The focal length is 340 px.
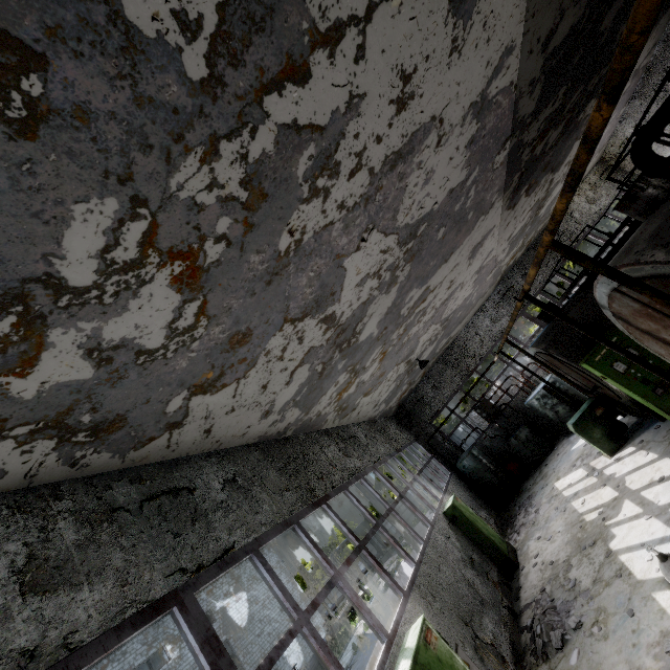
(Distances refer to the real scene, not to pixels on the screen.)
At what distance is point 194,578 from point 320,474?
14.5 ft

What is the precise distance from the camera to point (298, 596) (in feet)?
114

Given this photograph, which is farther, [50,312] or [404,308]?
[404,308]

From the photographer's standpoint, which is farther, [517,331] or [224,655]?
[517,331]

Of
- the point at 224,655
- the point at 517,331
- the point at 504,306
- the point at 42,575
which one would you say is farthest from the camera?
the point at 517,331

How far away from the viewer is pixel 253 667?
2647 centimetres

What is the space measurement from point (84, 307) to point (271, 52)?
278 cm

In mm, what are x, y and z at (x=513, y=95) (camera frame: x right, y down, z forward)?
(3488, -4675, 6547)

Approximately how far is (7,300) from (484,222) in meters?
10.7

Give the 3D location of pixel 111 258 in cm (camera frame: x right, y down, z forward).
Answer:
(-197, -68, 295)

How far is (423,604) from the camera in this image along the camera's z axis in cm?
657

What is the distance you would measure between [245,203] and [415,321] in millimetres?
8468

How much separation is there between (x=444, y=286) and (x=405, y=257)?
4.23m

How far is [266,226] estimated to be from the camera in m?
4.01

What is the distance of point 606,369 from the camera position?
9.09m

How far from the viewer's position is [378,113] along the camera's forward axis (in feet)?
13.8

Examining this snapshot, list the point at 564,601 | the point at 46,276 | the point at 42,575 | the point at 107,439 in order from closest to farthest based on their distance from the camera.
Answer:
1. the point at 46,276
2. the point at 42,575
3. the point at 107,439
4. the point at 564,601

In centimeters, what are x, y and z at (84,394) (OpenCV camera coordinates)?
(-268, 63, 358)

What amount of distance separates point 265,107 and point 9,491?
15.8ft

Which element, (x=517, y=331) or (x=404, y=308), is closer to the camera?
(x=404, y=308)

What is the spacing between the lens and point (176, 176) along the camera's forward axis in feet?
9.59

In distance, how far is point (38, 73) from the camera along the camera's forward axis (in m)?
2.00

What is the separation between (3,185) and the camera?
219 cm
